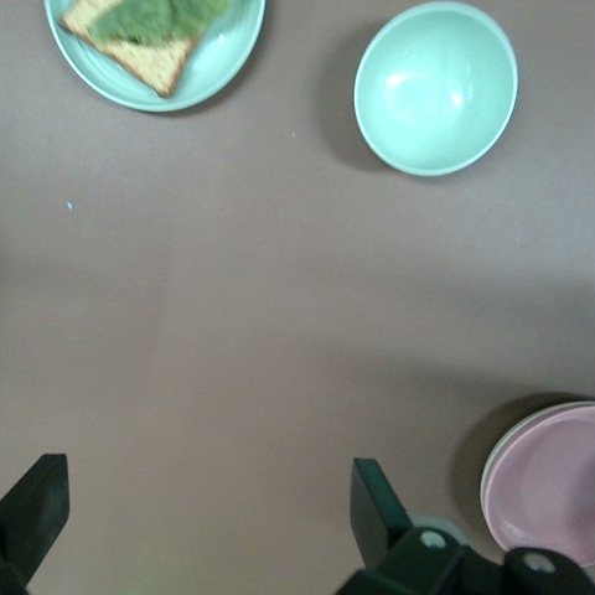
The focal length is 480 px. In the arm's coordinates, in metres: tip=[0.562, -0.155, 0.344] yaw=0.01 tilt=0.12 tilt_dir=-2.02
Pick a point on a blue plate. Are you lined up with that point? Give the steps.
Blue plate: at (221, 52)
Going straight down, the gripper lands at: (248, 297)
Error right in the picture ≈ -0.021 m
Error up in the picture ≈ 0.234 m
Picture right, in the arm's axes = (cos(yaw), sin(yaw)) = (cos(0.01), sin(0.01)) = (1.000, 0.010)
Picture up, in the arm's axes = (-sin(yaw), cos(yaw)) = (-0.010, 1.000)
Move = error right * picture right + error up * picture up = -0.021 * (1.000, 0.010) + 0.234 * (-0.010, 1.000) = (-0.023, 0.234) m
Goal = tip + move = (0.562, -0.155) + (-0.023, 0.234) = (0.539, 0.079) m
Distance to move = sqrt((-0.023)^2 + 0.234^2) = 0.235 m
Lined up (within 0.02 m)? 0.235 >= 0.02, so no
